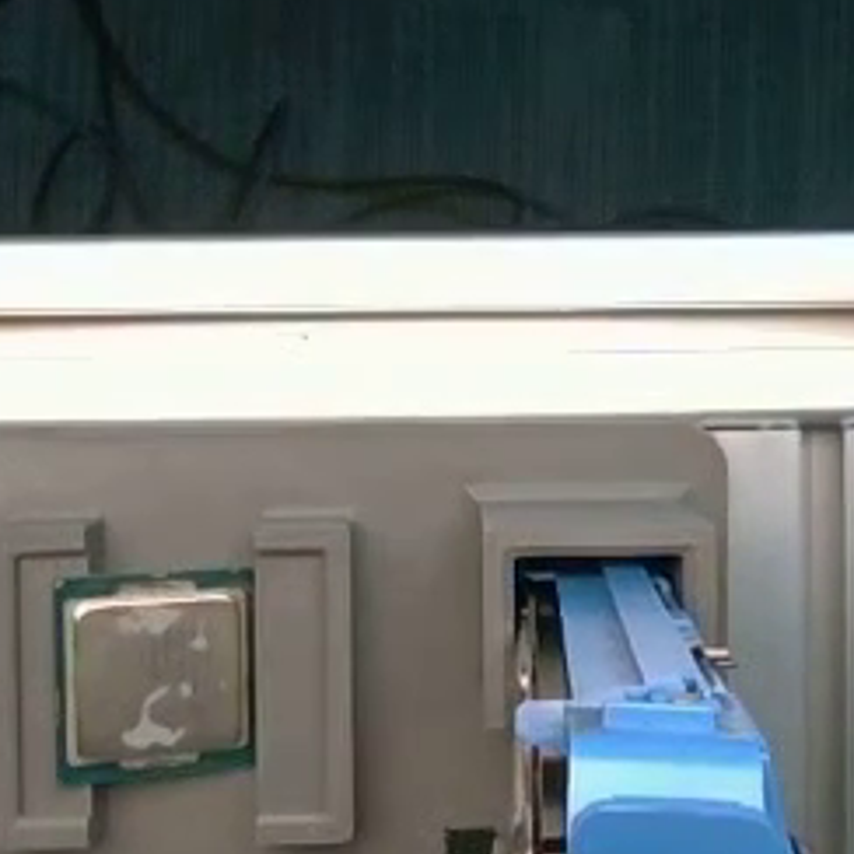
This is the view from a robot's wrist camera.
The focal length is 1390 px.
- Say the depth of the CPU chip. Answer in centimeters.
- approximately 25.1 centimeters
- How much distance separates the camera from the grey fixture plate (centimeters)?
- approximately 26.0 centimeters
- Find the true width of the CPU chip. Answer in centimeters.
- approximately 3.3 centimeters
- How far apart are the disk seen at (638, 705) and the CPU chip seen at (159, 670) in real space, point to point (centimeters)?
- approximately 14.1 centimeters
